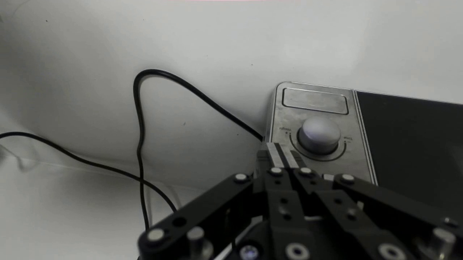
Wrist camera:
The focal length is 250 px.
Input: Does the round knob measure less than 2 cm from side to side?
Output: no
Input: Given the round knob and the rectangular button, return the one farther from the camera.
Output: rectangular button
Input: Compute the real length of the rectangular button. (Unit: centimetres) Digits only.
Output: 5.9
